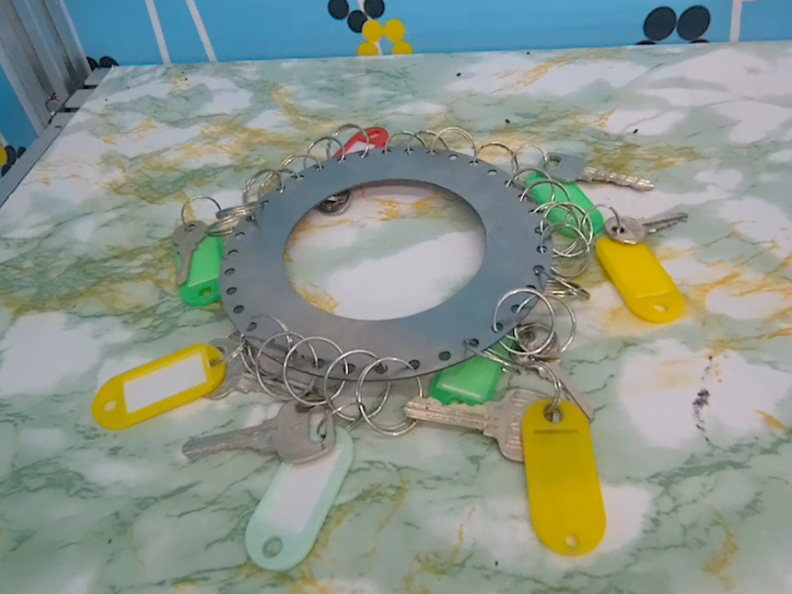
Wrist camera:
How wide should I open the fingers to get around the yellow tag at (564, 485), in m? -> 0.022 metres
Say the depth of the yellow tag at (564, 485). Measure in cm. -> 19.2 centimetres
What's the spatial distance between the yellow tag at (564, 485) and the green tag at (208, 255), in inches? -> 7.0 inches
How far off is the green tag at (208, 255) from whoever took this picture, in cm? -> 27.8 centimetres
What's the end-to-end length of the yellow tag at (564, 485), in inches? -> 1.6 inches
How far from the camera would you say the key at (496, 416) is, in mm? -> 212 millimetres
